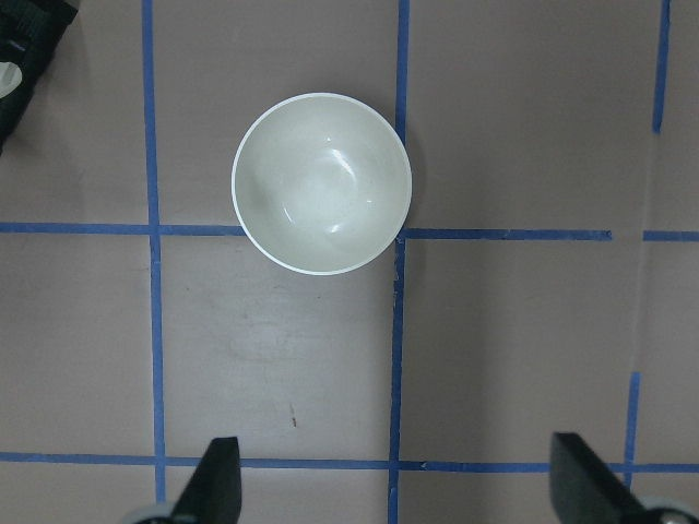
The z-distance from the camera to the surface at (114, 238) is 50 cm.
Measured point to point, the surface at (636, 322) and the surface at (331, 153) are 34 cm apart.
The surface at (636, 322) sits 50 cm from the camera.
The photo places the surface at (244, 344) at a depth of 51 cm.
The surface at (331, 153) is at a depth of 49 cm.
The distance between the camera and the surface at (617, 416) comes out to 51 cm.
